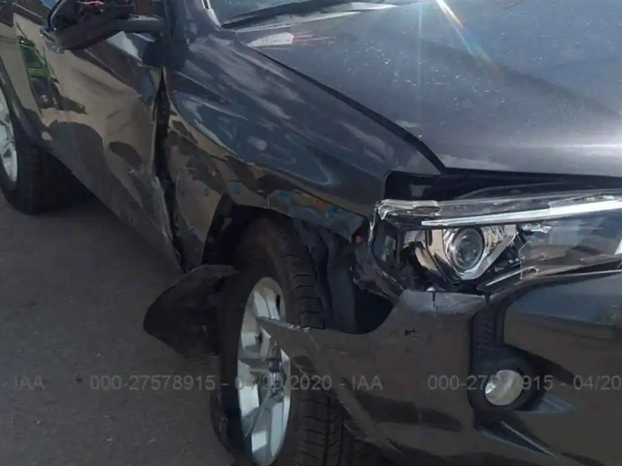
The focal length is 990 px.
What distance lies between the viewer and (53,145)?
479 centimetres

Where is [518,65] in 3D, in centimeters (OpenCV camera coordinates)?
(56, -45, 260)

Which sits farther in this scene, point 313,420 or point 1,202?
point 1,202

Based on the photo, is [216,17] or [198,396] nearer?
[216,17]

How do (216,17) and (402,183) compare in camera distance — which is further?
(216,17)

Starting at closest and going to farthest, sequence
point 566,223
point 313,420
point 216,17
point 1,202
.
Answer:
point 566,223 < point 313,420 < point 216,17 < point 1,202

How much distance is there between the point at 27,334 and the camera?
4.47m

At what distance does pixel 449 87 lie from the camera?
2512 mm

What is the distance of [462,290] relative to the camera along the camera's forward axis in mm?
2208

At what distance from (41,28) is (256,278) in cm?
211

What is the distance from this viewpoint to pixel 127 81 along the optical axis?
139 inches

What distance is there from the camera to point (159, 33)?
3.27 meters

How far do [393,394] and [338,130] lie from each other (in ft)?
2.17

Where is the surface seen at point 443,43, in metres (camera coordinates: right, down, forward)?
(0.38, -0.55, 2.81)

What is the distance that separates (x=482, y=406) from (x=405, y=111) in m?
0.73

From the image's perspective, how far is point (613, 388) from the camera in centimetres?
215

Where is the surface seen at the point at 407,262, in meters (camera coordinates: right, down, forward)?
(0.22, 0.07, 2.27)

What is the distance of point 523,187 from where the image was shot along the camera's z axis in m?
2.23

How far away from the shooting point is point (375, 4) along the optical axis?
3223 millimetres

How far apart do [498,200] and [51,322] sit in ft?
9.36

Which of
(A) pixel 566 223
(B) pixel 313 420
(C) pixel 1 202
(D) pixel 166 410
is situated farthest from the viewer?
(C) pixel 1 202

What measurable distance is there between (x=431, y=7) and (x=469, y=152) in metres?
1.05

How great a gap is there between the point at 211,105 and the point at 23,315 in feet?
6.79
